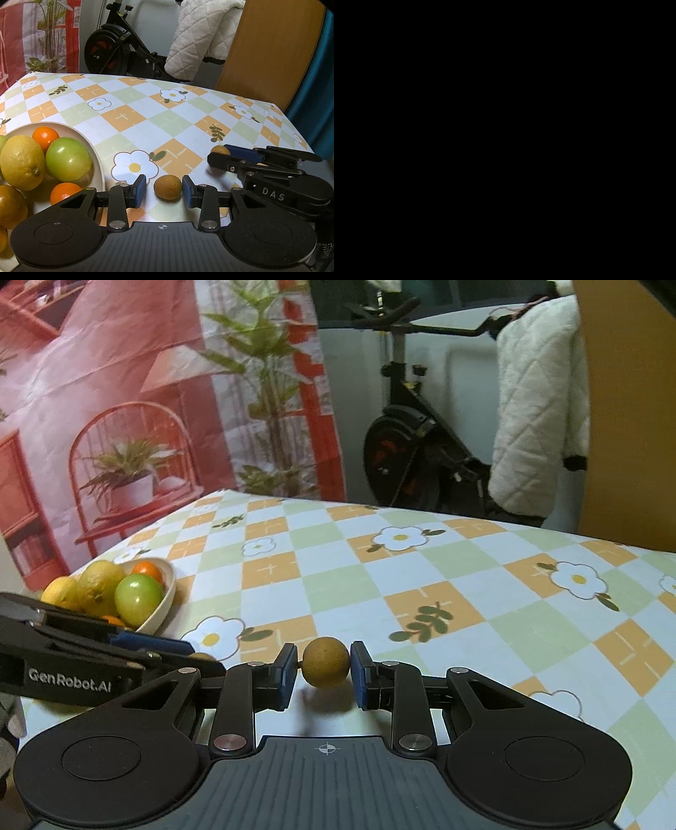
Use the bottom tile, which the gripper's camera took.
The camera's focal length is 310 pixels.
Operator: Check: the fruit bowl located at 167,602 nearer than 500 millimetres to camera?
Robot: Yes.
Operator: Find the distance between the fruit bowl located at 167,602 and the point at 353,396.
Robot: 1424 millimetres.
Operator: What's the distance to the point at 441,318 from the camera position?
Robot: 895 millimetres.
Operator: What is the range offset of the point at 353,396 behind the point at 402,696?
Robot: 1247 millimetres.
Operator: What's the difference between how far the point at 295,620 is and how far the point at 343,817 is from the camera?
Robot: 193 millimetres.
Operator: what is distance of the point at 407,341 to the camera
Robot: 1099 millimetres.
Operator: What is the depth value of the point at 418,633?
Robot: 197 millimetres.
Operator: Work out how far the point at 402,696 is from the point at 295,620.
Robot: 159 millimetres.
